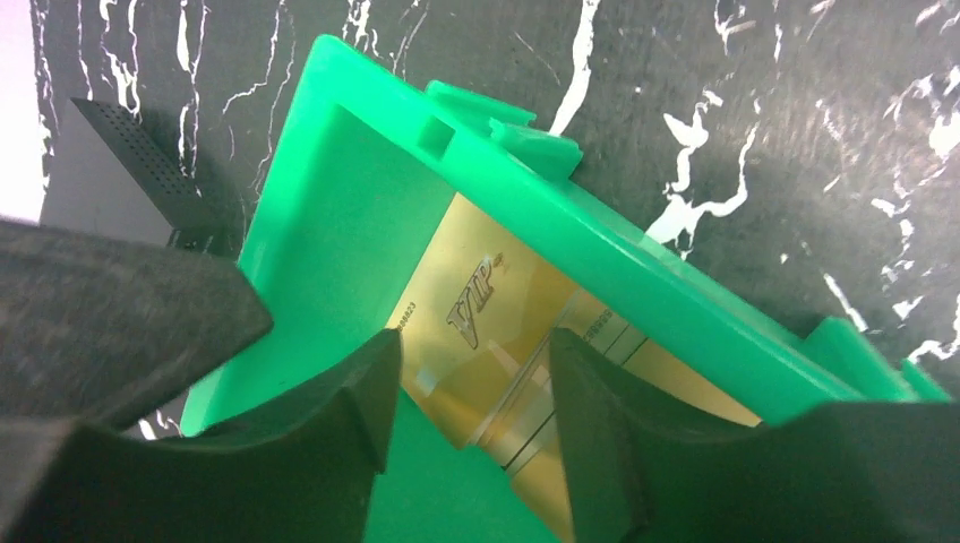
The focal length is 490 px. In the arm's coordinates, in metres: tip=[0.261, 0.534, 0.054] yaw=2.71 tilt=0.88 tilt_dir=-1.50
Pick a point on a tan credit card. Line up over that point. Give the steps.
Tan credit card: pixel (488, 299)
Spot straight below the gripper: (482, 323)
Error right in the image ≈ 0.003 m
Error up in the image ≈ 0.009 m
Image right, in the arm's axes = (cos(yaw), sin(yaw)) = (cos(2.71), sin(2.71)) = (-0.908, 0.418)
Image up, in the arm's axes = (-sin(yaw), cos(yaw)) = (-0.418, -0.908)
Move = error right × image right + error up × image up = 0.003 × (-0.908, 0.418) + 0.009 × (-0.418, -0.908) = (-0.006, -0.007) m
New position = tip + move = (0.261, 0.534) + (-0.006, -0.007) = (0.255, 0.527) m
Length of the move = √((-0.006)² + (-0.007)²) = 0.009 m
Lined up already (within 0.02 m)? 0.009 < 0.02, so yes
